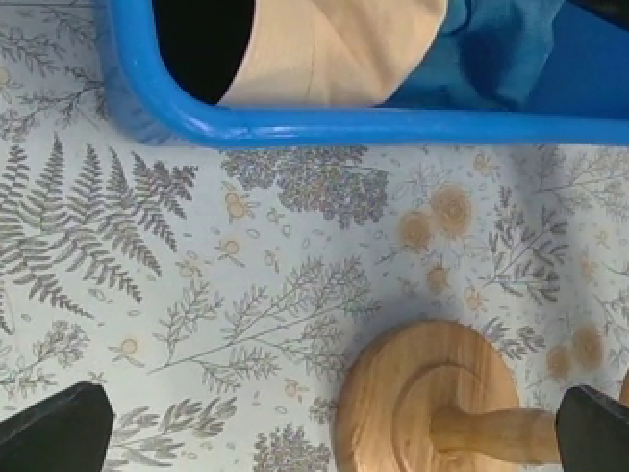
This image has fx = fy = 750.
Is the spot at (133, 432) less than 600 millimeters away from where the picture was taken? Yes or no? yes
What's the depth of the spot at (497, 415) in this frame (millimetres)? 449 millimeters
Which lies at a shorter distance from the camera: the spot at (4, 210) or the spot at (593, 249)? the spot at (4, 210)
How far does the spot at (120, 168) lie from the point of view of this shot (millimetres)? 439 millimeters
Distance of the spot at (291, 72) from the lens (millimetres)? 380 millimeters
